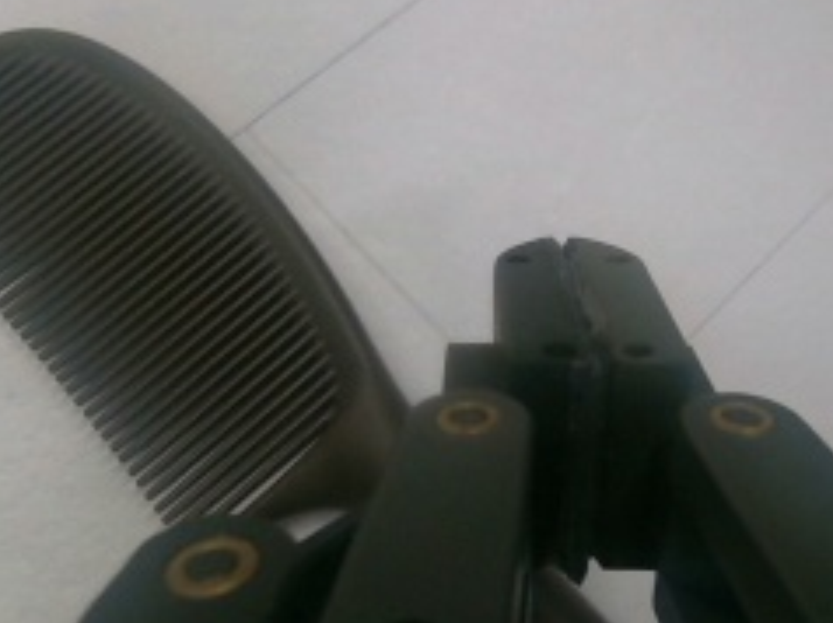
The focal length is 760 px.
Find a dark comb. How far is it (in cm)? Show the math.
Location: (75, 187)
Edges: (45, 366), (259, 180)
Span in pixels = sqrt((259 - 45)**2 + (366 - 180)**2) = 284 px
Actual span ~ 5.2 cm
Distance = focal length * actual span / span in pixels = 760 * 5.2 / 284 = 13.9 cm
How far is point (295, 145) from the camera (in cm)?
15.2
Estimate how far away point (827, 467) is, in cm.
7.4
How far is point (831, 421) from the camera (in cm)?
15.6
